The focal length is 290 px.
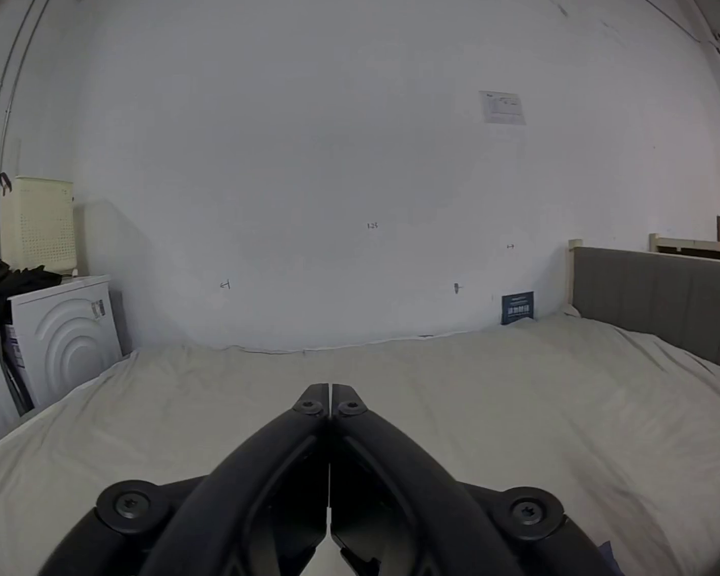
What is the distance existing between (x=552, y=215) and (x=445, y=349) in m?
0.834

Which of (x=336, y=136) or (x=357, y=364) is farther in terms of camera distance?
(x=336, y=136)

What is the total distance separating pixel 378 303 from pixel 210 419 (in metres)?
0.776

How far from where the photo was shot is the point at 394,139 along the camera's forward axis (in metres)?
1.081

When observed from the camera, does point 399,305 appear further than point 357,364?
Yes

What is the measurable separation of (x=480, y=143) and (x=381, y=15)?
782 mm

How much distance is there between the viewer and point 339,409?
0.091 meters

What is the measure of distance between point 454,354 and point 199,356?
3.076 feet

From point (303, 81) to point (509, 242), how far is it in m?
1.145

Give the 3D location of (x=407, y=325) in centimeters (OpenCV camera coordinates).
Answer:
(20.2, 16.1, 121.9)

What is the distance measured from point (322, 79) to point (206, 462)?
1.370m

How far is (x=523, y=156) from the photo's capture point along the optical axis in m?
1.114

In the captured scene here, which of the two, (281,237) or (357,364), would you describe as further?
(281,237)

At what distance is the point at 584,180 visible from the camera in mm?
1142

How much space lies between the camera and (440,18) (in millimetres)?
963

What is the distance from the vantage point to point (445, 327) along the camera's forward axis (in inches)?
48.39

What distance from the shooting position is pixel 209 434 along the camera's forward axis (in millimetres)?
556

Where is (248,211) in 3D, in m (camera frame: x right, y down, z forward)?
(-0.458, -0.312, 1.109)

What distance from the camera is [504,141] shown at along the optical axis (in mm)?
1099

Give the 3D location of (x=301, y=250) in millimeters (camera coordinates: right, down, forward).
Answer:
(-237, -149, 1147)

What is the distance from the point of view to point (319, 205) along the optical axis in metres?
1.118
